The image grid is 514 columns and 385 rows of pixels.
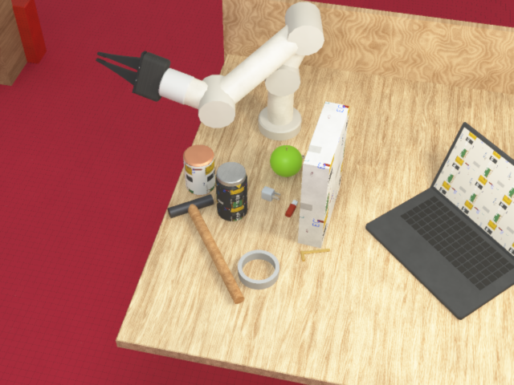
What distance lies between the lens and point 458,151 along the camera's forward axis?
1.873 meters

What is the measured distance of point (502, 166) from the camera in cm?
178.8

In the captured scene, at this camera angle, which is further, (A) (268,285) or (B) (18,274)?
(B) (18,274)

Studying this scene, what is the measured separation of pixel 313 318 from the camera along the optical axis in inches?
67.62

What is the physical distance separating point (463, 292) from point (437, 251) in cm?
12.1

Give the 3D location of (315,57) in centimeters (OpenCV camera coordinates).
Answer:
(16.7, -38.7, 226.8)

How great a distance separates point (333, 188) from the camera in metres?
1.824

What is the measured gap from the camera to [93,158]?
9.672 feet

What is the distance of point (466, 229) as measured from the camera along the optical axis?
1.869 m

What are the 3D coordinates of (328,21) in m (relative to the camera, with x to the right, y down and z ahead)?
(0.194, -0.469, 2.168)

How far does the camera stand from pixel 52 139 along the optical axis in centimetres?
301.6

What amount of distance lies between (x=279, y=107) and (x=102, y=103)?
1.319 m

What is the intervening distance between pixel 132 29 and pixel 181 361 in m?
1.677

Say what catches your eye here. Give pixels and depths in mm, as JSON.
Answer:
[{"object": "box", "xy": [322, 174], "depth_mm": 1664}]

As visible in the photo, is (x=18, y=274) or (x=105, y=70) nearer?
(x=18, y=274)

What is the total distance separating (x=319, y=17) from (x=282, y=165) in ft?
1.202

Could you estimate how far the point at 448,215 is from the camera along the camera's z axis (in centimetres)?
189.9

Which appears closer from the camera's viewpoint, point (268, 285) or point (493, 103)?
point (268, 285)
